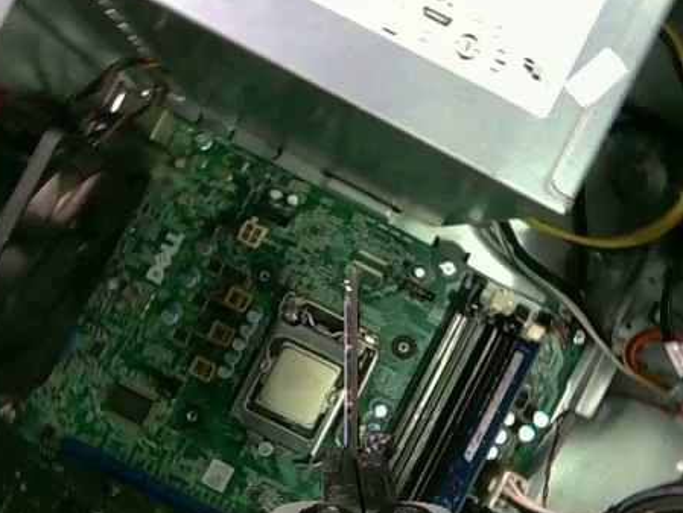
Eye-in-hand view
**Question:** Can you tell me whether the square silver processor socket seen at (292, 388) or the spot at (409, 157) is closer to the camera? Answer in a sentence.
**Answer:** In the depth comparison of the square silver processor socket seen at (292, 388) and the spot at (409, 157), the closer one is the spot at (409, 157).

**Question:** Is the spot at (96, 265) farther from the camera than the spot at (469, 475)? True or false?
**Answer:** False.

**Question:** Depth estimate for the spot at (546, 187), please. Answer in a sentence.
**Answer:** Seen from the camera, the spot at (546, 187) lies at a depth of 6.0 inches.

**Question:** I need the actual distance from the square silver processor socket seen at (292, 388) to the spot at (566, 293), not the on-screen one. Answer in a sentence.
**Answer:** The Euclidean distance from the square silver processor socket seen at (292, 388) to the spot at (566, 293) measures 5.5 inches.

